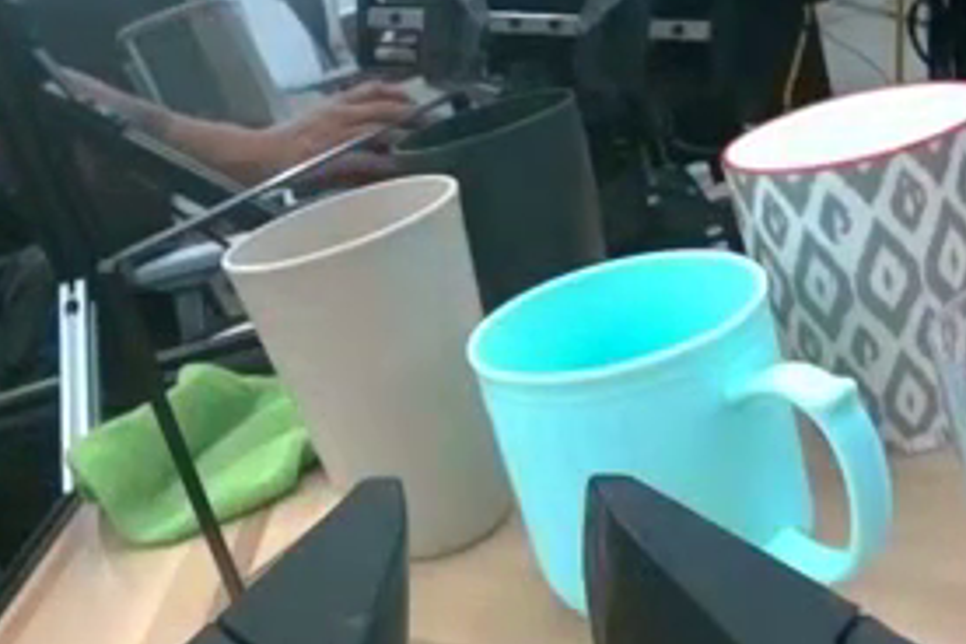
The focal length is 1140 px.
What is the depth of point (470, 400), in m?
0.395
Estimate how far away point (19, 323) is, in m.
0.982
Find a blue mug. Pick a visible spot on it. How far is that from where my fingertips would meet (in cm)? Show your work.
Where the fingertips would meet: at (496, 516), depth ≈ 10.9 cm
Blue mug: at (642, 386), depth ≈ 28.5 cm
Ahead = object depth − fingertip depth = 28.5 − 10.9 = 17.6 cm
Right of the fingertips ≈ 5.4 cm
Down from the fingertips ≈ -0.2 cm
Straight-line distance = √(ahead² + right² + down²) = √(17.6² + 5.4² + (-0.2)²) = 18.4 cm
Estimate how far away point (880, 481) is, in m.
0.274
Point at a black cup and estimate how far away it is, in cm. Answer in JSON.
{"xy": [509, 145], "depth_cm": 42.1}
